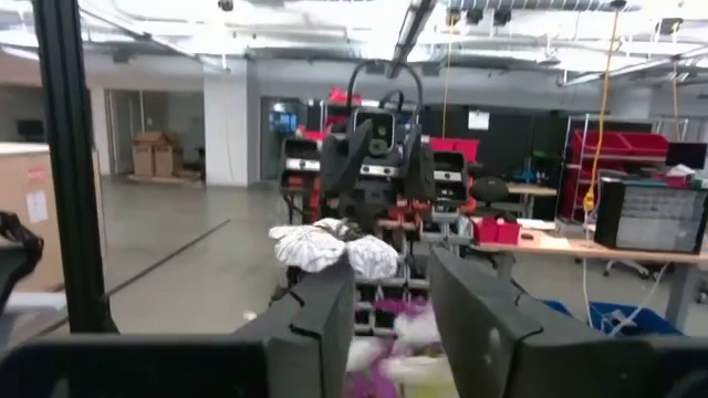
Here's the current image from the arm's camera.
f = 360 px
Relative to the camera, the spot at pixel <610, 138> is deeper than the spot at pixel <550, 247> by 1.94 meters.
From the viewpoint of this photo, the spot at pixel <486, 75> is 4.56 meters away.
The z-distance from the camera to the spot at pixel <259, 39> is 4.52 meters.
Between the spot at pixel <259, 39> and the spot at pixel <206, 44>, the distance is 0.71 meters.
The Euclidean distance from the spot at pixel <315, 83> to the spot at pixel <486, 75> measures 2.25 meters.
